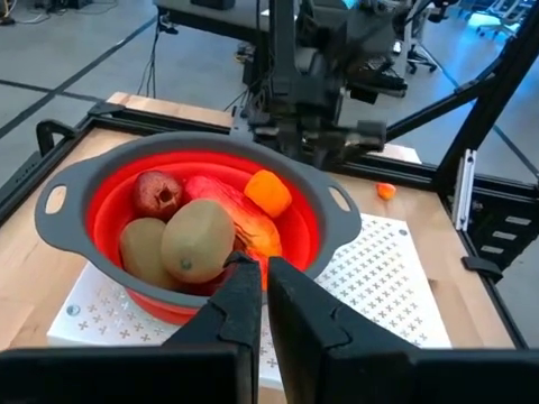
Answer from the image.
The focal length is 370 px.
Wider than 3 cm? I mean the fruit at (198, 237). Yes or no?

Yes

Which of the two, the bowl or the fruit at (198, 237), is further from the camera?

bowl

